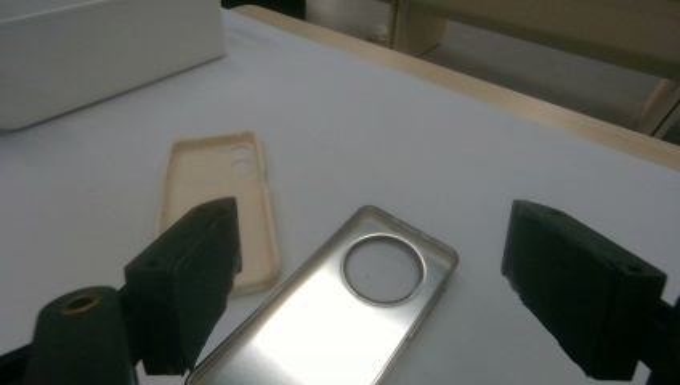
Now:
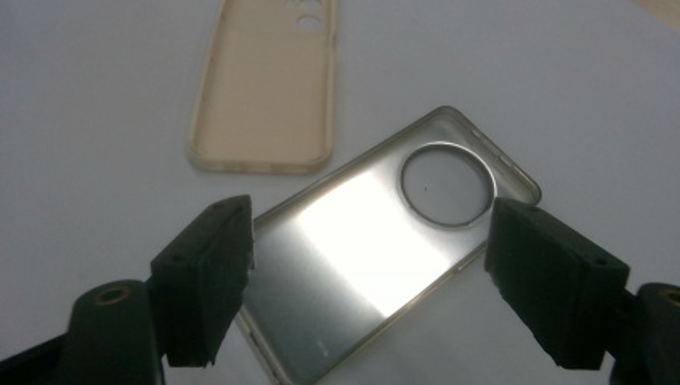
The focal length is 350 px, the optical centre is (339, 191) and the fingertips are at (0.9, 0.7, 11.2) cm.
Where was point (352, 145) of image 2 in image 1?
[296, 257]
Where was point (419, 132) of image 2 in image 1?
[351, 230]
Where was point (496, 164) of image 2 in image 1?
[418, 241]
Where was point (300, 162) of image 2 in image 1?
[255, 281]
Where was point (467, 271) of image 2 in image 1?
[417, 338]
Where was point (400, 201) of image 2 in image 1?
[348, 292]
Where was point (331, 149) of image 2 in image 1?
[280, 264]
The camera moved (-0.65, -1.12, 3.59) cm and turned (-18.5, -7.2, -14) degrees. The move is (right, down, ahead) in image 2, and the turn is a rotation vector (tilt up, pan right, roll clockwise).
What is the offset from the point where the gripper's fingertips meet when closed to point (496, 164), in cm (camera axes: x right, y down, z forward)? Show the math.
Match in image 1: (418, 241)
Lens distortion: small
Corrected for the turn = (418, 241) rotated by (18.5, 7.2, 14) degrees = (464, 152)
Parallax in x = 464 - 496 = -32 px
Pixels from centre = 464 - 339 = 125 px
Depth = (focal length × move right - pixels from centre × move ahead) / parallax = (350 × (-0.65) - 125 × 3.59) / (-32) = (-227.5 - 448.75) / (-32) = -676.25 / (-32) = 21.1 cm
Right of the camera = (x - centre x) × depth / focal length = (496 - 339) × 21.1 / 350 = 9.5 cm
Down from the camera = (y - centre y) × depth / focal length = (164 - 191) × 21.1 / 350 = -1.6 cm
Offset = (right, down, depth) - fingertips = (9.5, -1.6, 21.1) - (0.9, 0.7, 11.2) = (8.6, -2.3, 9.9) cm
If I closed now, would that point be between the fingertips? no
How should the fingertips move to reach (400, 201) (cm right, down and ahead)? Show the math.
Match in image 1: (348, 292)
Lens distortion: small
Corrected for the turn = (348, 292) rotated by (18.5, 7.2, 14) degrees = (381, 182)
Parallax in x = 381 - 400 = -19 px
Pixels from centre = 381 - 339 = 42 px
Depth = (focal length × move right - pixels from centre × move ahead) / parallax = (350 × (-0.65) - 42 × 3.59) / (-19) = (-227.5 - 150.78) / (-19) = -378.28 / (-19) = 19.9 cm
Right of the camera = (x - centre x) × depth / focal length = (400 - 339) × 19.9 / 350 = 3.5 cm
Down from the camera = (y - centre y) × depth / focal length = (201 - 191) × 19.9 / 350 = 0.6 cm
Offset = (right, down, depth) - fingertips = (3.5, 0.6, 19.9) - (0.9, 0.7, 11.2) = (2.6, -0.1, 8.7) cm
If I closed now, would that point be between the fingertips? no
